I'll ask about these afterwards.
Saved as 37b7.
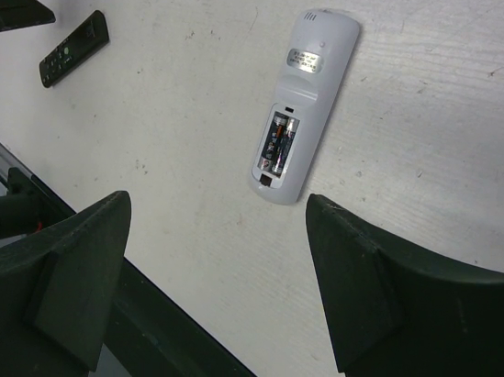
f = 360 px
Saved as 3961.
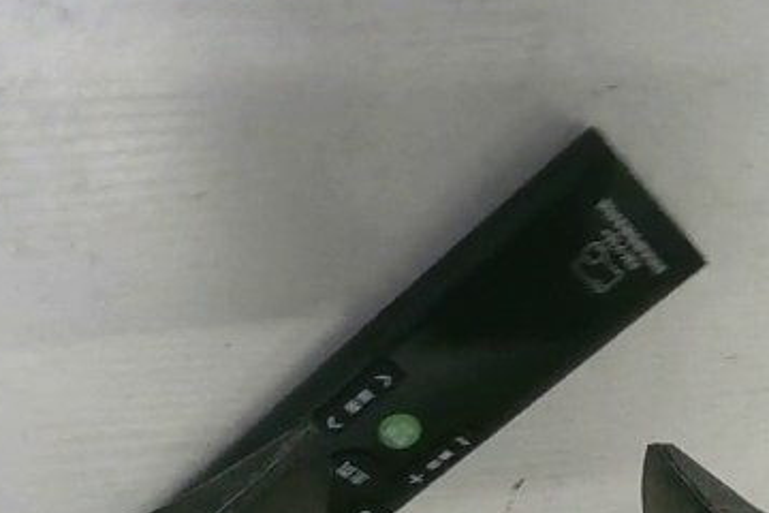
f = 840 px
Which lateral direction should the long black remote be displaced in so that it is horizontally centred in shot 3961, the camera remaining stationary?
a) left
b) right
a
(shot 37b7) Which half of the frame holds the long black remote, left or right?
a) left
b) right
a
